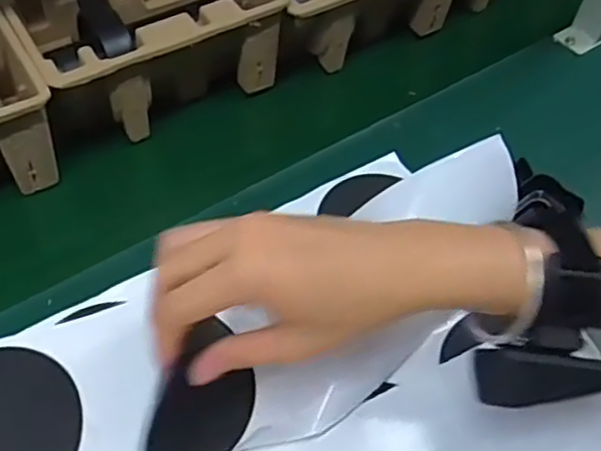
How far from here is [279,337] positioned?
0.313m

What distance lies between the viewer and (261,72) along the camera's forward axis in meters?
0.635

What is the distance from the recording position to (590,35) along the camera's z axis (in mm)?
732

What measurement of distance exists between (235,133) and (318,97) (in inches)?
4.04

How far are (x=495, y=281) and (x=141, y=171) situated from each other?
412 mm

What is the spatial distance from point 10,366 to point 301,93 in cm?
40.6

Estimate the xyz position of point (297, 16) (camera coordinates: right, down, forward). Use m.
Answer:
(-0.003, -0.193, 0.591)

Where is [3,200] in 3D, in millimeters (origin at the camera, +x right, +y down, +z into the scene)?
(-259, -22, 572)

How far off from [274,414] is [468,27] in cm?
57.6

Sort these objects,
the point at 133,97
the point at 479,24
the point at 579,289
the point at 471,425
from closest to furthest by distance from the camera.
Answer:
the point at 579,289 < the point at 471,425 < the point at 133,97 < the point at 479,24

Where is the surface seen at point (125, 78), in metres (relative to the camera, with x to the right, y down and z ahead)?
(-0.148, -0.125, 0.546)

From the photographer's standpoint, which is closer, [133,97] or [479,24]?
[133,97]

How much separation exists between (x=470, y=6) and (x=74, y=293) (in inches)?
21.58

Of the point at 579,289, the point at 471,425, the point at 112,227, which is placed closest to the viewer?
the point at 579,289

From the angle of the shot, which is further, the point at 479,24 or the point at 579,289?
the point at 479,24

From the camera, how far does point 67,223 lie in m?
0.603

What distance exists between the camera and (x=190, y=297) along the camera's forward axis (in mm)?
293

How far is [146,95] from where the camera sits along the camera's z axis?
576 millimetres

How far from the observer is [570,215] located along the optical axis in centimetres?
57.0

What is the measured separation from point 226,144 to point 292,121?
0.079m

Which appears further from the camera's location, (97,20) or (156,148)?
(156,148)

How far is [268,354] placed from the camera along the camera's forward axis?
1.034 ft

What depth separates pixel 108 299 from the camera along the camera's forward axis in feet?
1.338
